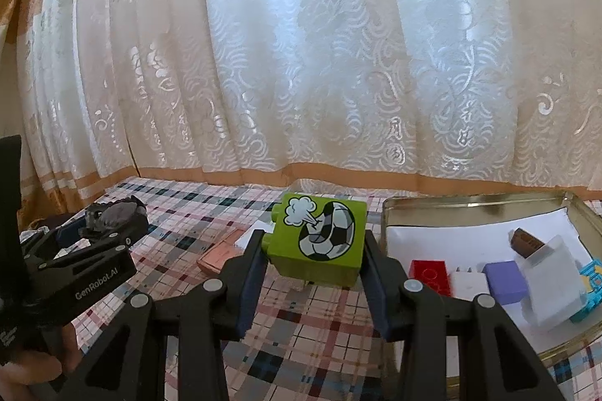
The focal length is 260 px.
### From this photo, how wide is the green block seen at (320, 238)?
3.8cm

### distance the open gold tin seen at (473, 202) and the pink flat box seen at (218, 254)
29.2cm

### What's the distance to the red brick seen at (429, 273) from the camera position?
18.5cm

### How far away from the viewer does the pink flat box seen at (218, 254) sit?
25.0cm

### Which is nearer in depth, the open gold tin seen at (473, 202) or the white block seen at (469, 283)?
the white block

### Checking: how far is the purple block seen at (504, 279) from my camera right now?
16.0cm

